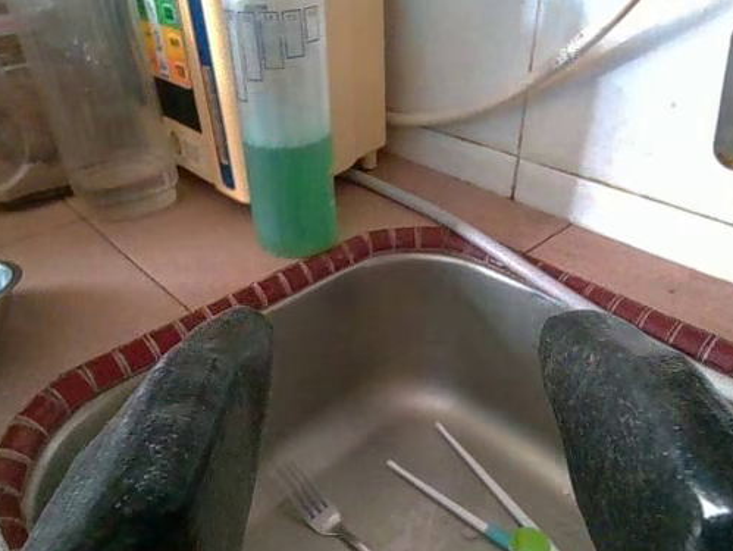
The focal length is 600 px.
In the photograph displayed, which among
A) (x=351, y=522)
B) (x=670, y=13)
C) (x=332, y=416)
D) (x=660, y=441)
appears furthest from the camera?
(x=332, y=416)

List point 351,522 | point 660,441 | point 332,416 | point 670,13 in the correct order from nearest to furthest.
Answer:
1. point 660,441
2. point 670,13
3. point 351,522
4. point 332,416

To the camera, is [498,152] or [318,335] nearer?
[318,335]

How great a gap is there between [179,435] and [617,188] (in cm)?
41.6

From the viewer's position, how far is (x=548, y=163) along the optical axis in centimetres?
45.2

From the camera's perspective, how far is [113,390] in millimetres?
334

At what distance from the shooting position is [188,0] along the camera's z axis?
0.388 m

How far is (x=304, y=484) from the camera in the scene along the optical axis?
0.440m

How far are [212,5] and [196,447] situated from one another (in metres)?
0.369

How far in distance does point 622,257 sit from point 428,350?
0.161m

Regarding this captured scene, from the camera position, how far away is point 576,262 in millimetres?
410

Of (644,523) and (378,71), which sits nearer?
(644,523)

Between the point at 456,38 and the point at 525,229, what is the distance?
0.161 metres

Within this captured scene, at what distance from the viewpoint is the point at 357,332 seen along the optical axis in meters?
0.458

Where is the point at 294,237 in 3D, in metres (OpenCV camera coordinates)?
(-0.050, -0.026, 0.414)

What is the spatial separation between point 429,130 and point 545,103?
12.0cm

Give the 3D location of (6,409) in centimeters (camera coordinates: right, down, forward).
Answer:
(-18.9, 7.0, 30.8)

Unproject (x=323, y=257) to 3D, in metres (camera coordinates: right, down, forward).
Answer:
(-0.030, -0.012, 0.427)

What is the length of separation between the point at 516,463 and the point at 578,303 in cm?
14.8

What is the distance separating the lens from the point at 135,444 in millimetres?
61

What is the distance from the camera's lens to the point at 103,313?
1.238 feet

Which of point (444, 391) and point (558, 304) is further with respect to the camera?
point (444, 391)

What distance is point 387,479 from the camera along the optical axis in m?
0.452
